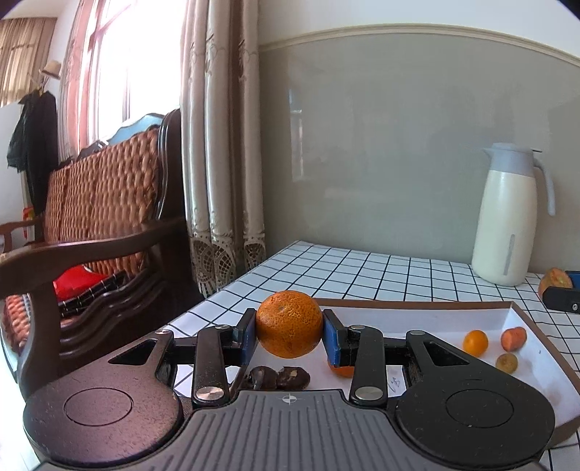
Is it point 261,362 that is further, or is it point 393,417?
point 261,362

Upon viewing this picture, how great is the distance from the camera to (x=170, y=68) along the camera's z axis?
89.3cm

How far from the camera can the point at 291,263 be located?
0.563 m

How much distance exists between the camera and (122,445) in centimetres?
3.7

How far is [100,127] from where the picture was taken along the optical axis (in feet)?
4.200

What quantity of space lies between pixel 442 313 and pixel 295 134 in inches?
21.54

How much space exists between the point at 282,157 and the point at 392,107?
310 mm

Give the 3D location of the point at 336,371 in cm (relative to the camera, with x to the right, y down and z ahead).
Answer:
(4.7, 12.4, 25.5)

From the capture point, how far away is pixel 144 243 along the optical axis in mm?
609

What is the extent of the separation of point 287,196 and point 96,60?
183.3 cm

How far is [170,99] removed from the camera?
0.934 metres

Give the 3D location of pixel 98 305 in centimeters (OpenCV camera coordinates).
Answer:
(-49.3, 14.2, 56.0)

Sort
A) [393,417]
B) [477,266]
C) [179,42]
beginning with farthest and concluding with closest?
[179,42] → [477,266] → [393,417]

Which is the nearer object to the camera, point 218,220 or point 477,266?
point 477,266

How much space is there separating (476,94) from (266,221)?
644 millimetres

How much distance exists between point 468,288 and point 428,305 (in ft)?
0.652

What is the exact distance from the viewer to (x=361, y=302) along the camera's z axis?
1.036 feet

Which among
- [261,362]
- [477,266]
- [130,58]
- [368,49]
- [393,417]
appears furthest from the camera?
[130,58]

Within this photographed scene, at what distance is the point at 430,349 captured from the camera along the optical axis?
8.5 cm

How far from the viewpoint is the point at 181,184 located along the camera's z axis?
71.0cm

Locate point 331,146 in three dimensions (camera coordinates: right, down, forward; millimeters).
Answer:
(99, -252, 622)

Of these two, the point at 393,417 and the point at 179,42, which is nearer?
the point at 393,417

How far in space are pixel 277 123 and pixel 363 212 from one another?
1.059ft
